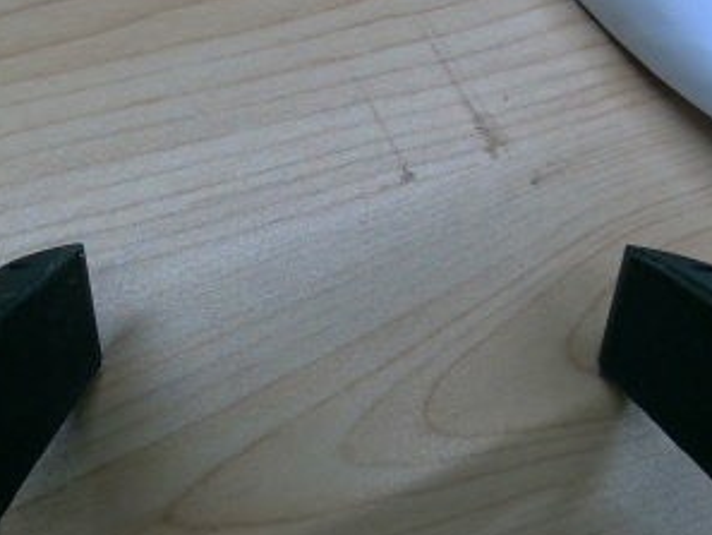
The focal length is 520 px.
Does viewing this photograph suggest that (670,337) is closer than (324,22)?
Yes

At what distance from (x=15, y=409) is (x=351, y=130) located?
0.278 feet

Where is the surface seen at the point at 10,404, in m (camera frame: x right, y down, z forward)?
(-0.044, 0.017, 0.062)

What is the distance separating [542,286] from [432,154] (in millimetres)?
36

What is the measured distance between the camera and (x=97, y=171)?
10.8 centimetres

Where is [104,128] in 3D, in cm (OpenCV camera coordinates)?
(-5.7, -3.2, 11.2)

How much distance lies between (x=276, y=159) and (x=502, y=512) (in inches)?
3.16

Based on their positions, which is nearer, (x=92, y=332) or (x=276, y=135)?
(x=92, y=332)

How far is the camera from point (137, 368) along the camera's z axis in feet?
0.30

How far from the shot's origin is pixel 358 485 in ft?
0.29

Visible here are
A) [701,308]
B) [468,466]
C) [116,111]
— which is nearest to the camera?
[701,308]

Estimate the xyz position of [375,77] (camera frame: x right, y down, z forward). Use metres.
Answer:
(0.004, -0.045, 0.124)

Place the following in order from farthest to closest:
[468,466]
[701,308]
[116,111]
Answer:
[116,111], [468,466], [701,308]

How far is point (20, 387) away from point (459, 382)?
71 mm

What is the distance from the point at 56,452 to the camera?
85mm

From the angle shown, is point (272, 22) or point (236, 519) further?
point (272, 22)

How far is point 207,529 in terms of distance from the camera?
0.274ft

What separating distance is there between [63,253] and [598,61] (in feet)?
0.42

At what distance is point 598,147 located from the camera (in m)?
0.12

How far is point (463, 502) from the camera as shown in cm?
8.9

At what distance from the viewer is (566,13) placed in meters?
0.14

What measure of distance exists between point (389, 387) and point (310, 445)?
1.7 centimetres

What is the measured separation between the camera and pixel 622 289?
0.08 metres
